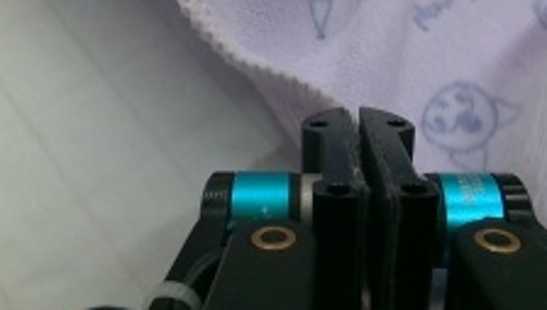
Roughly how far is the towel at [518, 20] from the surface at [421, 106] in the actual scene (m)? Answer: 0.043
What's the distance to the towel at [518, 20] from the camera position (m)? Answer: 0.130
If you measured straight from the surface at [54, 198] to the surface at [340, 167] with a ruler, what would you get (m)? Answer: 0.061
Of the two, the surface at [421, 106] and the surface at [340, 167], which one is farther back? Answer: surface at [421, 106]
